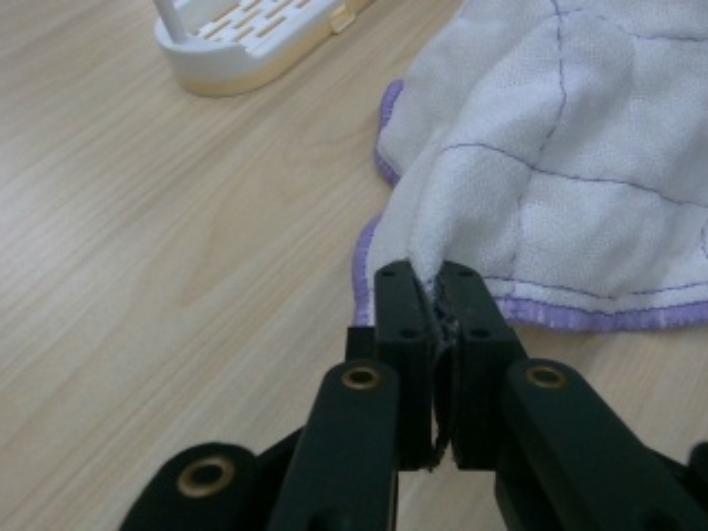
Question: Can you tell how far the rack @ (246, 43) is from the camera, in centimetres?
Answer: 25 centimetres.

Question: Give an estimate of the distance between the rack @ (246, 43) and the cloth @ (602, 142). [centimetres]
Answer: 19 centimetres.

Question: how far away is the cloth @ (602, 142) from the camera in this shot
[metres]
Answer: 0.13 metres.

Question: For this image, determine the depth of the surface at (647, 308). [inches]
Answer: 5 inches.

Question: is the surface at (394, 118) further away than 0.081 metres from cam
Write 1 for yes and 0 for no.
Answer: 1

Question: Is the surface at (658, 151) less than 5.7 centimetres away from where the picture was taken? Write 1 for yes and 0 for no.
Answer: 0

